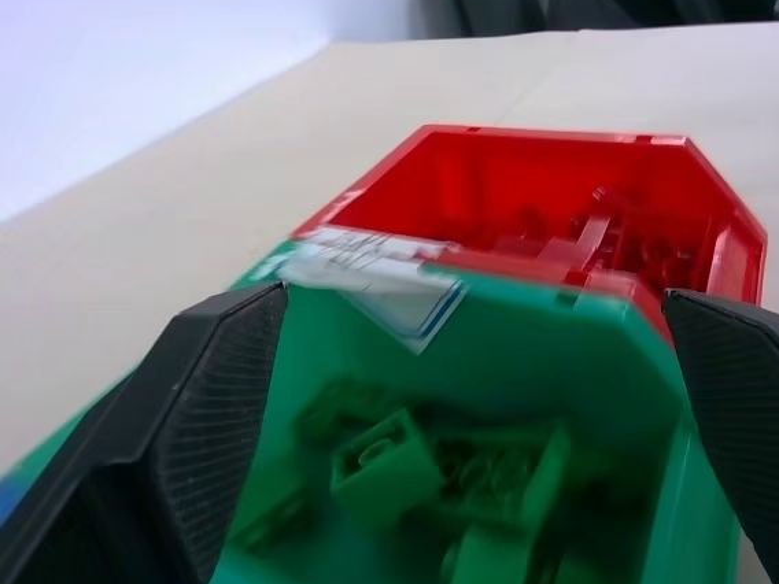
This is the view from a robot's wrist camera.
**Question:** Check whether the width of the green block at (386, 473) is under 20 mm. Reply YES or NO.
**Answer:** NO

